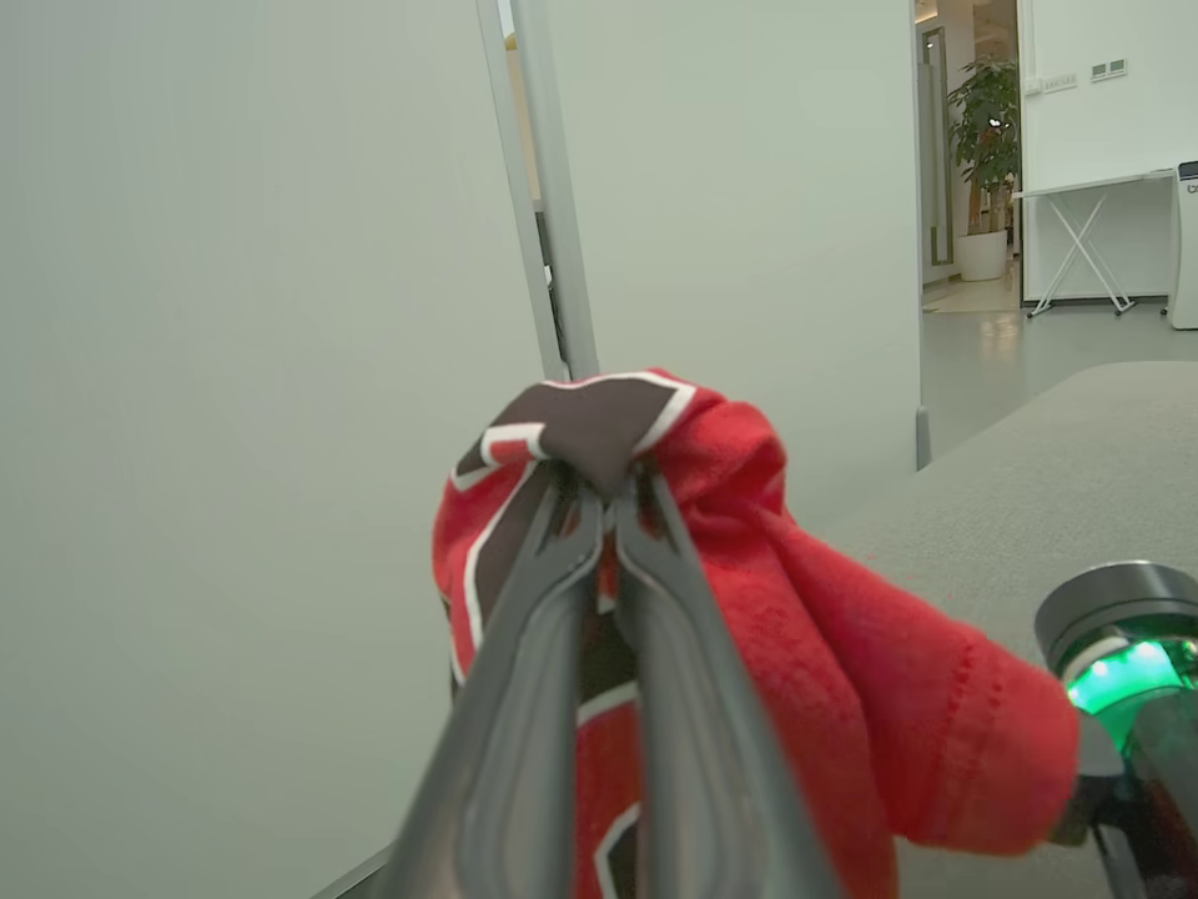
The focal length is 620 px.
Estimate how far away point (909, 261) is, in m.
1.29
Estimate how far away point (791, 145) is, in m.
1.00
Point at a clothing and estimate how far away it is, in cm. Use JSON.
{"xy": [922, 722], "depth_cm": 9.8}
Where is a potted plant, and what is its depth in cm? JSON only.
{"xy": [983, 132], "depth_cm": 392.6}
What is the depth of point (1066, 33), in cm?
301.3
